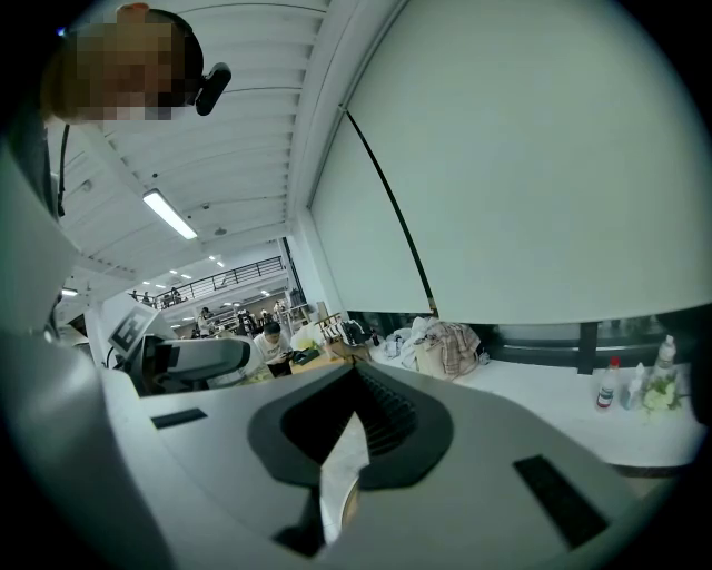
the depth at the point at (325,259), in feet? -> approximately 9.2 feet
Estimate depth: the point at (268,197). Report lengths in feet. -> approximately 8.5 feet
Give me the range from the camera to the point at (505,263). Report lengths in feet. -> approximately 2.0 feet
What's the as-the-crow-flies distance from the point at (326,232) to the point at (332,335), in feet? -> approximately 5.0 feet
Find the depth of the point at (332,335). Report lengths in feet. -> approximately 5.5 feet
Give me the depth of the point at (330,215). Report lengths in feet. -> approximately 6.9 feet
Estimate the real-world distance between the point at (505,263) and the point at (415,166). Report lengths in feet. -> approximately 2.4 feet
